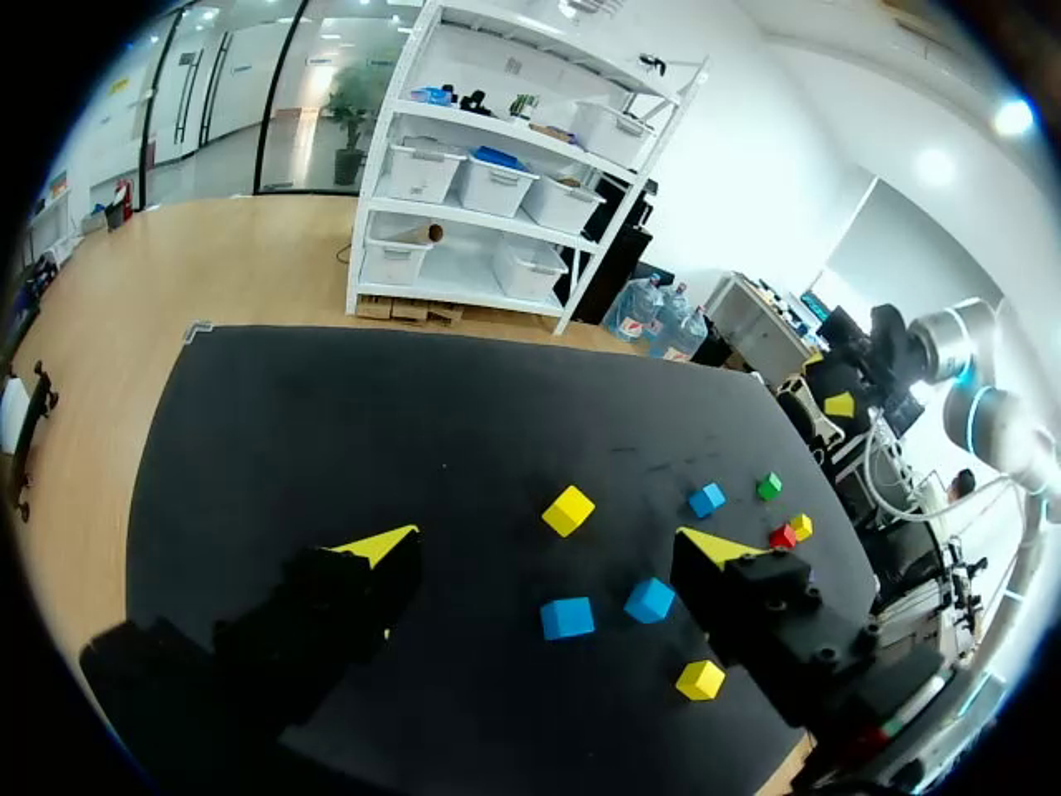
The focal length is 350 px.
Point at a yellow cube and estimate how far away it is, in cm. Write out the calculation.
Pixel: (572, 506)
Opposite edges: (552, 527), (584, 496)
Size in the image = √((584 - 552)² + (527 - 496)²) = 45 px
Actual size ≈ 4.1 cm
Distance = focal length · actual size / size in the image = 350 · 4.1 / 45 = 31.9 cm
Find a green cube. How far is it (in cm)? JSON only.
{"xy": [768, 490], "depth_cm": 46.7}
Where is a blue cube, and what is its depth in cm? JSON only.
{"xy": [566, 617], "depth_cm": 22.5}
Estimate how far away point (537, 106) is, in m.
1.248
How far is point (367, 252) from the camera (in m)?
1.225
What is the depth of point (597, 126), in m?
1.076
